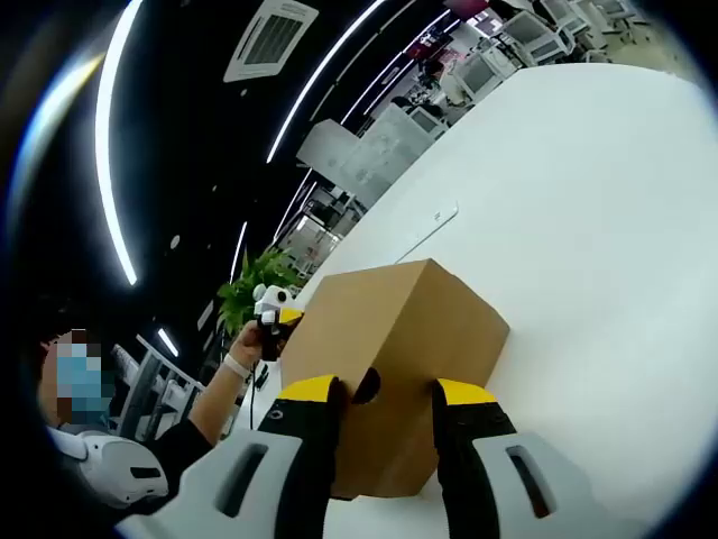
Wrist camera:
Say the depth of pixel <542, 108>. Give it in mm. Roughly is fine. Just the number.
Answer:
255
closest to cam between pixel <522, 404> and pixel <386, 96>?
Answer:
pixel <522, 404>
For the log: distance between pixel <386, 96> and the shoe box near <393, 321>? Give it in mm. Roughly is fine. Just the number.
Answer:
6306
How far is the shoe box near <393, 321> from me, looking through this camera? Give it in mm. Roughly is fine. Just the number.
Answer:
112
Pixel <472, 409>: less than 130 mm from camera? Write 1 for yes and 0 for no.
Answer:
1
What depth does the camera see pixel <536, 390> at? Give it in mm. Roughly is fine. Just the number.
Answer:
111
what is distance between pixel <522, 404> and pixel <578, 300>
Give it in mm. Roughly is fine. Just the number.
Answer:
79
Is pixel <497, 247> farther from the camera than pixel <578, 300>, or is it the other way around?
Answer:
pixel <497, 247>
